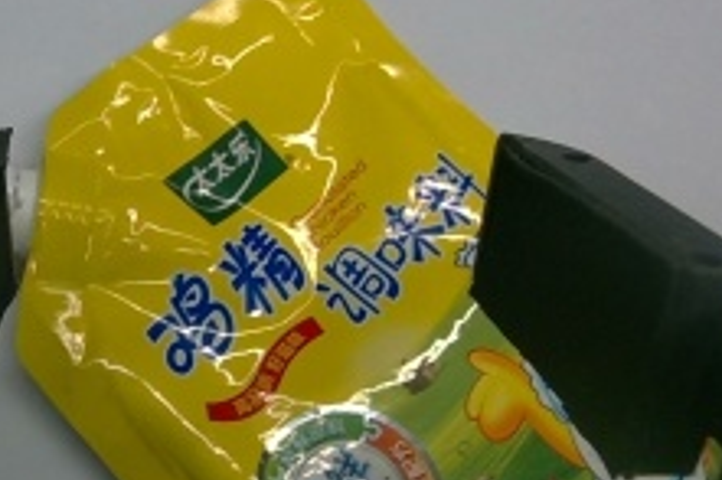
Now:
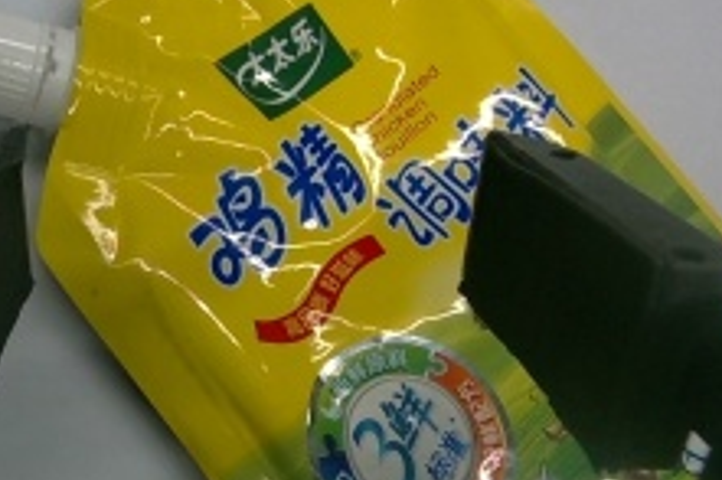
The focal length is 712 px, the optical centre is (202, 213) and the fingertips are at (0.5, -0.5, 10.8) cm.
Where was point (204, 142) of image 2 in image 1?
[154, 251]
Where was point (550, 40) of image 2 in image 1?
[466, 125]
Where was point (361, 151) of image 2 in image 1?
[299, 243]
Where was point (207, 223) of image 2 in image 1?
[162, 321]
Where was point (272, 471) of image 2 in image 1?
out of view
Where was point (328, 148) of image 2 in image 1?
[268, 244]
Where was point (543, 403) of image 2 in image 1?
[472, 456]
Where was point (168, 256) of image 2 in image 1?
[128, 353]
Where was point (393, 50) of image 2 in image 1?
[325, 150]
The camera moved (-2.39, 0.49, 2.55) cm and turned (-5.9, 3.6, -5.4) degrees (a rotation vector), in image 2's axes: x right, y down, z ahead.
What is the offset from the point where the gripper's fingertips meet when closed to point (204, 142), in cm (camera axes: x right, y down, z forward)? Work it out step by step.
Match in image 1: (154, 251)
Lens distortion: small
With the camera's turn undone = (154, 251) rotated by (5.9, -3.6, 5.4) degrees = (109, 171)
Disparity in x = 109 - 204 = -95 px
Pixels from centre = 109 - 202 = -93 px
Depth = (focal length * move right - pixels from centre * move ahead) / disparity = (712 * (-2.39) - (-93) * 2.55) / (-95) = (-1701.68 - (-237.15)) / (-95) = -1464.53 / (-95) = 15.4 cm
Right of the camera = (x - centre x) * depth / focal length = (204 - 202) * 15.4 / 712 = 0.0 cm
Down from the camera = (y - centre y) * depth / focal length = (142 - 213) * 15.4 / 712 = -1.5 cm
Offset = (right, down, depth) - fingertips = (0.0, -1.5, 15.4) - (0.5, -0.5, 10.8) = (-0.5, -1.0, 4.6) cm
Between the fingers? no
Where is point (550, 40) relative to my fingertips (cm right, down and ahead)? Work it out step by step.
Match in image 1: (466, 125)
Lens distortion: small
With the camera's turn undone = (466, 125) rotated by (5.9, -3.6, 5.4) degrees = (431, 75)
Disparity in x = 431 - 550 = -119 px
Pixels from centre = 431 - 202 = 229 px
Depth = (focal length * move right - pixels from centre * move ahead) / disparity = (712 * (-2.39) - 229 * 2.55) / (-119) = (-1701.68 - 583.95) / (-119) = -2285.63 / (-119) = 19.2 cm
Right of the camera = (x - centre x) * depth / focal length = (550 - 202) * 19.2 / 712 = 9.4 cm
Down from the camera = (y - centre y) * depth / focal length = (40 - 213) * 19.2 / 712 = -4.7 cm
Offset = (right, down, depth) - fingertips = (9.4, -4.7, 19.2) - (0.5, -0.5, 10.8) = (8.9, -4.2, 8.4) cm
Between the fingers? no
